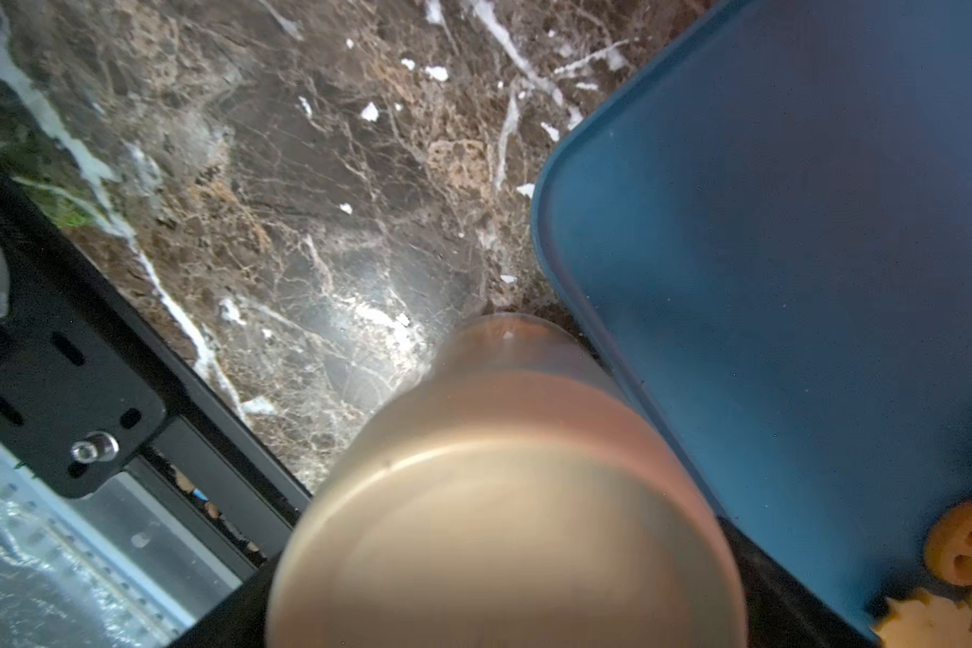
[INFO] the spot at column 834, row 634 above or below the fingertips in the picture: Below
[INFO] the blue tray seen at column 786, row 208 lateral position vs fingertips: Right 11.0 cm
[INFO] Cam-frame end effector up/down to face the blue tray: Up
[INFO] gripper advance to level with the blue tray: 9.2 cm
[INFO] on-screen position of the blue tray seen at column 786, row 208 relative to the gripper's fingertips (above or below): Above
